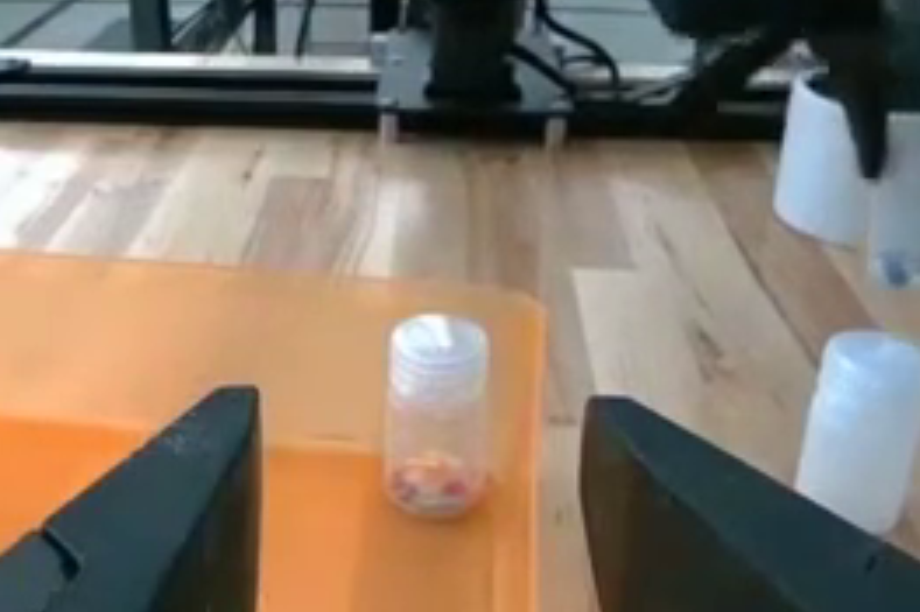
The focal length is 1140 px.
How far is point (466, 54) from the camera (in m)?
0.738
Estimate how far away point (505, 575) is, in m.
0.351
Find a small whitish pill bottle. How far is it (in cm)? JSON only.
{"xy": [439, 347], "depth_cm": 36.6}
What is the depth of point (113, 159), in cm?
71.2
